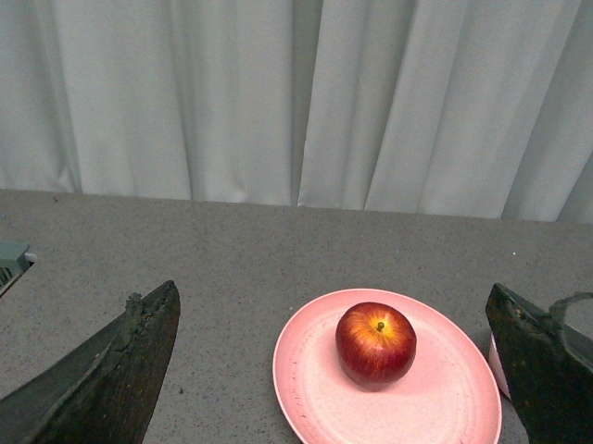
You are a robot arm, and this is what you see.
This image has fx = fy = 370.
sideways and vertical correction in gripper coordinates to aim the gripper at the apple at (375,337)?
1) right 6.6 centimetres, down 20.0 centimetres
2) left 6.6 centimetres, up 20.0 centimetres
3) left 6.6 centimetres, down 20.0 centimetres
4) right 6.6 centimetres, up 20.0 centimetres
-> 1
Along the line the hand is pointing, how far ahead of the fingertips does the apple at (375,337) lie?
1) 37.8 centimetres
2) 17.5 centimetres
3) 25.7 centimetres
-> 2
